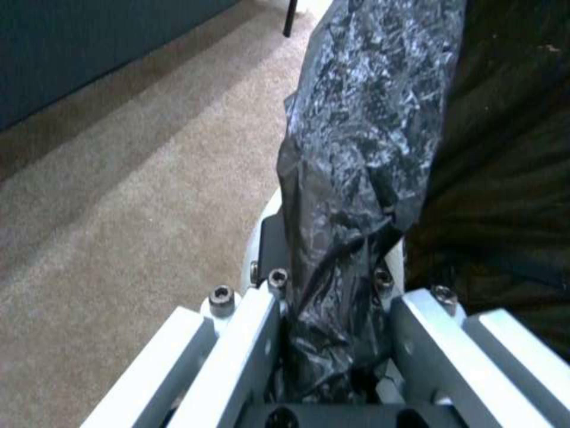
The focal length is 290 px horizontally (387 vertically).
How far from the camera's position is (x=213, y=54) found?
80.2cm

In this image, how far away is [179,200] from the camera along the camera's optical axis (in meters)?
0.556

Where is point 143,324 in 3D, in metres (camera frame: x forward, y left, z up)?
(0.439, 0.213, -0.127)

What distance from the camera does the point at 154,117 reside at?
0.636m

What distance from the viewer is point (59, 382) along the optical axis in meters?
0.378

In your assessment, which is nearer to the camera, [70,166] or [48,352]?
[48,352]

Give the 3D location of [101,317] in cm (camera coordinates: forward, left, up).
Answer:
(42.6, 27.0, -11.6)

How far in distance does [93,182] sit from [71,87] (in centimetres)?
18.3

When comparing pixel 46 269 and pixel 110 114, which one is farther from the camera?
pixel 110 114

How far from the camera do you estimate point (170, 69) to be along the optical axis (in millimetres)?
722

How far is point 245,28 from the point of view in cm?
91.1

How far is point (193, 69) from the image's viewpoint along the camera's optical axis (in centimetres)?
74.8

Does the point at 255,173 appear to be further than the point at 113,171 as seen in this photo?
Yes

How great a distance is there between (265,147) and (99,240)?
368 millimetres

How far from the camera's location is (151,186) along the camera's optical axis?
554 millimetres

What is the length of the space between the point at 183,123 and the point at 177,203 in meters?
0.172

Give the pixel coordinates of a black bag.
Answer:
(367, 119)

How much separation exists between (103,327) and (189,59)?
54.6 centimetres
